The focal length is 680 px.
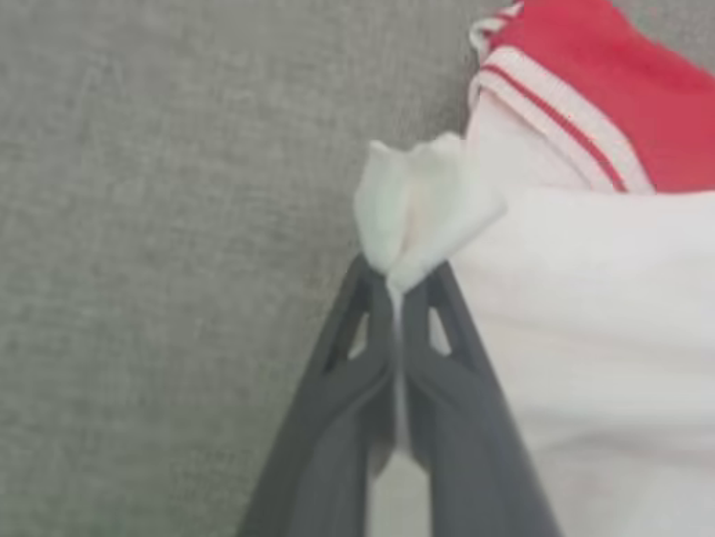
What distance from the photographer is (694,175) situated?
16.7 centimetres

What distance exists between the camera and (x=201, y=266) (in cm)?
14.9

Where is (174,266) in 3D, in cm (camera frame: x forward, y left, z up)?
(14.8, 3.8, 0.1)

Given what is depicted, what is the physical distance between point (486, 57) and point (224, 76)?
0.065 m

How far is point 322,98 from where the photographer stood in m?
0.165

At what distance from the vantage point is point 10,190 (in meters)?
0.145

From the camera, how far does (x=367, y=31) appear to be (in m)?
0.172

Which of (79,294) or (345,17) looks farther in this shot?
(345,17)

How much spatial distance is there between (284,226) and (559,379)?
2.76 inches

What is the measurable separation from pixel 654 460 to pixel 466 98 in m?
0.100

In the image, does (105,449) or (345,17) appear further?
(345,17)

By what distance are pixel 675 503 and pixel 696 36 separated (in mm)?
141

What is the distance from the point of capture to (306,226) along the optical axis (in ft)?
0.513

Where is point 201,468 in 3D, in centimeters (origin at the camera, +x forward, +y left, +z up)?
(14.2, 3.1, -3.9)

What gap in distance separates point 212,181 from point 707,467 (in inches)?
5.31

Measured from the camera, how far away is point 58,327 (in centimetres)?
14.1

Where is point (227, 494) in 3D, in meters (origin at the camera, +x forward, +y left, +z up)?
(0.142, 0.025, -0.044)

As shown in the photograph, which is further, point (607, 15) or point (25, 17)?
point (607, 15)

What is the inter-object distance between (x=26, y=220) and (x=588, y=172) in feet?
0.410

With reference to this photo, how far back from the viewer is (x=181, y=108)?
0.156 meters

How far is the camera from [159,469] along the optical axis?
0.140m
